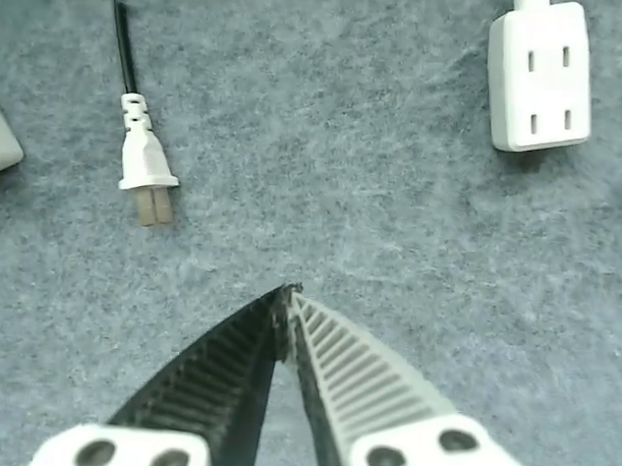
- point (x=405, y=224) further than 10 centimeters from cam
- Yes
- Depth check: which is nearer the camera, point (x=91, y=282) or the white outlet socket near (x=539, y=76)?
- The white outlet socket near (x=539, y=76)
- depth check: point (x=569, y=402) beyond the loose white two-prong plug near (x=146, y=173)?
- Yes
